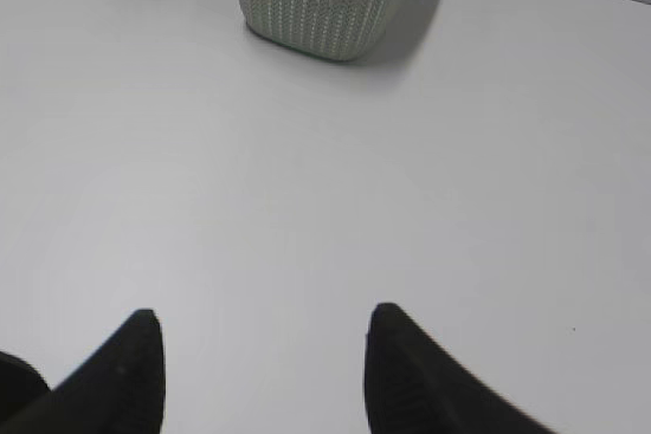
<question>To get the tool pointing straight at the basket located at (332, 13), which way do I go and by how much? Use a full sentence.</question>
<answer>In the wrist camera view, aligning the jaws with the basket located at (332, 13) takes a move of 5.8 centimeters right and 3.7 centimeters up.</answer>
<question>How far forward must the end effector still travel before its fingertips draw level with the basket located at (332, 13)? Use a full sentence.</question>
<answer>For the fingertips to be even with the basket located at (332, 13), the arm must advance 39.5 centimeters.</answer>
